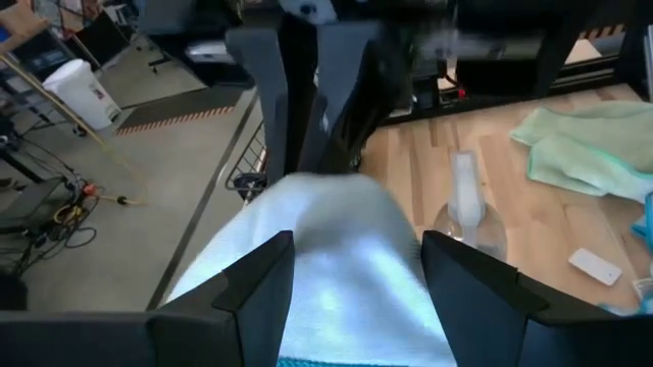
1. Robot, how far forward along the approach axis is the bottle at (467,219) from your fingertips?
about 0.129 meters
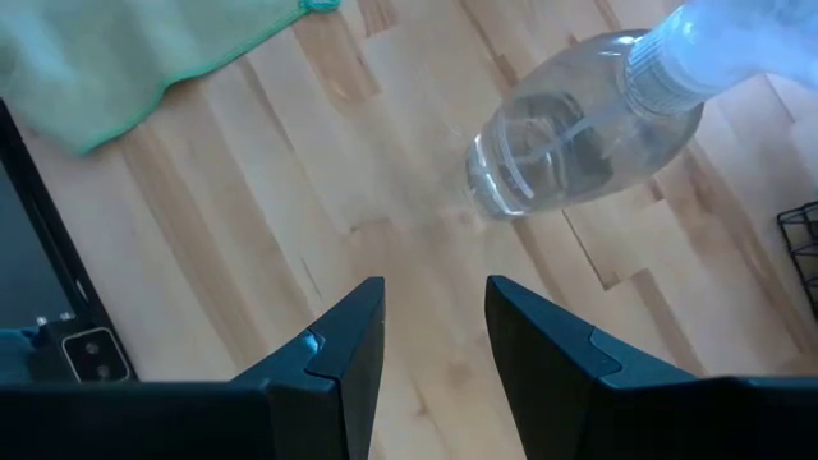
2. Robot, how far forward along the approach axis is the green towel at (95,53) from your fingertips?
about 0.250 meters
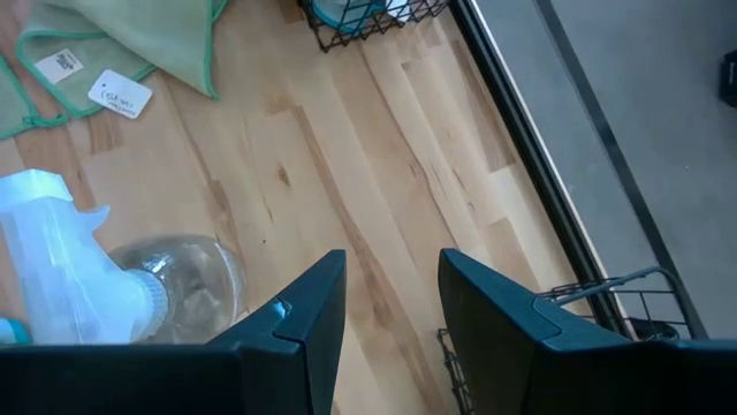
3. Robot, how far forward along the approach axis is the green towel at (129,36) from your fingertips?
about 0.297 meters
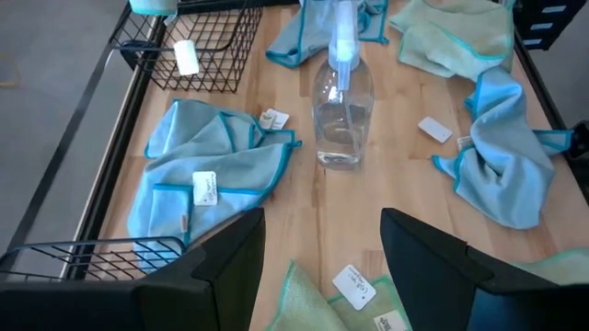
4. Robot, how far forward along the approach axis is the white tag at (351,283) from your fingertips?
about 0.222 meters
